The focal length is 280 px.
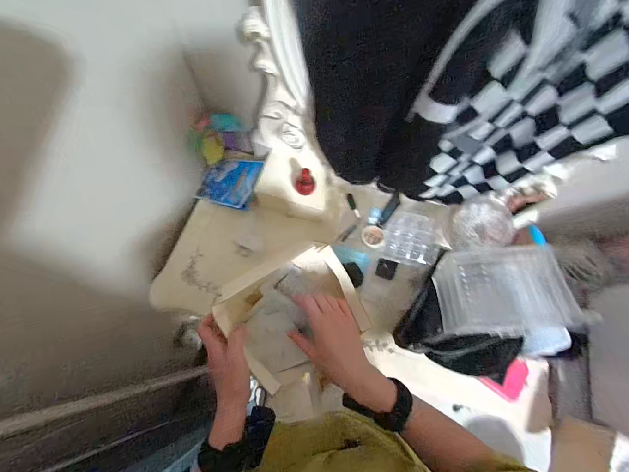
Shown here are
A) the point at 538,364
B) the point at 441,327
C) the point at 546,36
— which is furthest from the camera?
the point at 538,364

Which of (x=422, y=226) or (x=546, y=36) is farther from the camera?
(x=422, y=226)

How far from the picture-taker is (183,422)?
2.103 ft

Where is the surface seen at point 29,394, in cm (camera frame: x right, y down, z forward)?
(-42.3, 23.5, 41.8)

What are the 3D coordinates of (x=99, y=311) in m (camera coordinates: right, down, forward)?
(-0.424, 0.150, 0.556)

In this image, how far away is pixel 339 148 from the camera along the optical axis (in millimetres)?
543

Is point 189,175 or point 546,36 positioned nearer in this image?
point 546,36

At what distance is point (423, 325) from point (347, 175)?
0.355 metres

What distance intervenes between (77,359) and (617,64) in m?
0.875

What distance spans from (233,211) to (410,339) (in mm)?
514

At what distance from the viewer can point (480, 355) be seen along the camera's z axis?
22.38 inches

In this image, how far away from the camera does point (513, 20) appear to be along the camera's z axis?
26.6cm

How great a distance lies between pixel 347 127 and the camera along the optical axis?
504 mm

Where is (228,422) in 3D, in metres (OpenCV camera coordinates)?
(-0.105, 0.229, 0.347)

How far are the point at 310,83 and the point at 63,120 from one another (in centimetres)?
43.2

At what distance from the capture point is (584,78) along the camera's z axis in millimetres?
331

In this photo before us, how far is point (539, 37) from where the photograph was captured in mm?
271

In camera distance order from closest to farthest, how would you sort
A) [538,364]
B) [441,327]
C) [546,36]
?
[546,36]
[441,327]
[538,364]

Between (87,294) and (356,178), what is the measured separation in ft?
1.856

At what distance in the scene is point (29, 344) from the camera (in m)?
0.423

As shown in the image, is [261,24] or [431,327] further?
[431,327]

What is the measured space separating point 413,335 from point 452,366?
0.103m

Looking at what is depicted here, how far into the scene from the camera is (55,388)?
45.7cm
